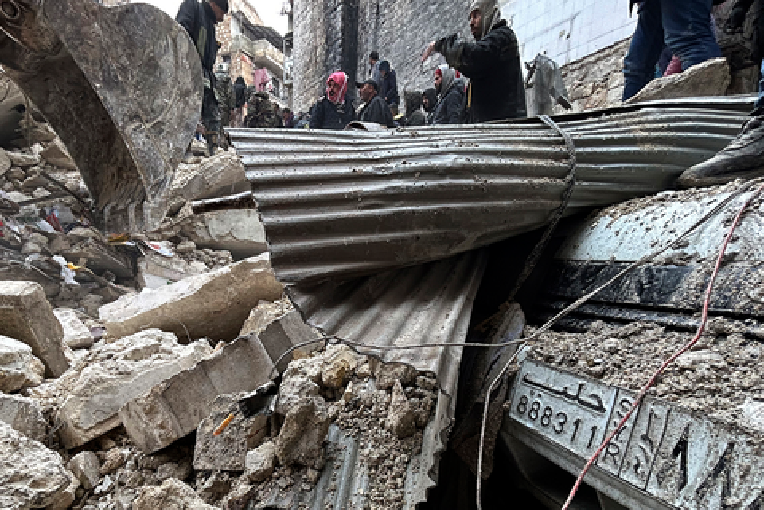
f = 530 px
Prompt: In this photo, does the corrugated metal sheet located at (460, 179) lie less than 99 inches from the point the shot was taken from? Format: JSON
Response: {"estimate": true}

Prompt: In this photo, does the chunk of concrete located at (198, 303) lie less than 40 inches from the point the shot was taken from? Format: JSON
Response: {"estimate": false}

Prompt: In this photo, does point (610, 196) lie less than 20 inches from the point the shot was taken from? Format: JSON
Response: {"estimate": false}

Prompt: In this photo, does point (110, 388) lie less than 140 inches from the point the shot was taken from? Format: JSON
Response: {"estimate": true}

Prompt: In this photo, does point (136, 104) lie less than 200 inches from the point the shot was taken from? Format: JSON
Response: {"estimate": true}

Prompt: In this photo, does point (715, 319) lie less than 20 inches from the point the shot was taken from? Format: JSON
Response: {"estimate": false}

